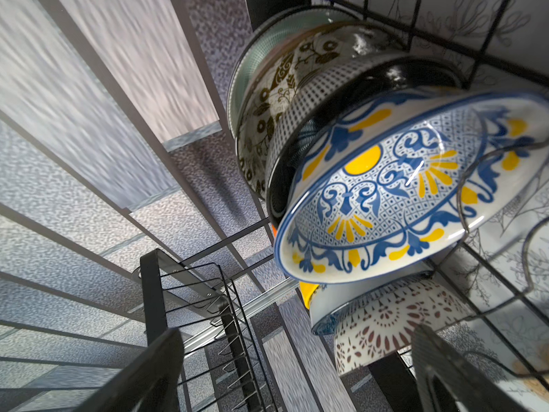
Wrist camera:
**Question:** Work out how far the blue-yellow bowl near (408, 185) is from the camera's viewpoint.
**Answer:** 0.135m

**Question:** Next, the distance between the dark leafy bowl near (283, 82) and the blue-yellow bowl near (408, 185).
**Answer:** 0.093m

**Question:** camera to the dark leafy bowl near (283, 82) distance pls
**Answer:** 0.106m

